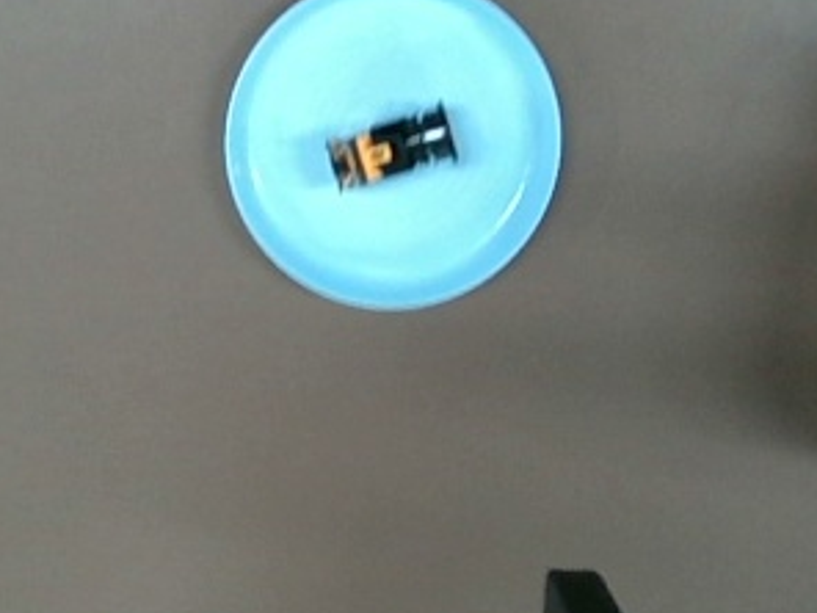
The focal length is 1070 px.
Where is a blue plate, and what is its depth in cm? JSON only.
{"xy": [376, 48], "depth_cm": 59.6}
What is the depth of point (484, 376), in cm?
63.2
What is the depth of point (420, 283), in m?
0.61
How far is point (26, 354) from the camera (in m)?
0.64
